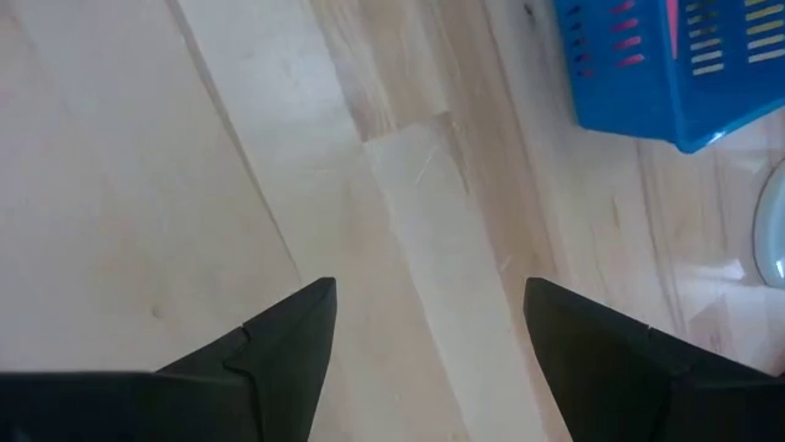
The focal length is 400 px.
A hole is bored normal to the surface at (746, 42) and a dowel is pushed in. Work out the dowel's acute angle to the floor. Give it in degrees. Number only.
12
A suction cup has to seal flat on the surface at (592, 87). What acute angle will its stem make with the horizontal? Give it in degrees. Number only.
13
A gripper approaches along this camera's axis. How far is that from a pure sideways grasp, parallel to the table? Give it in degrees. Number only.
66
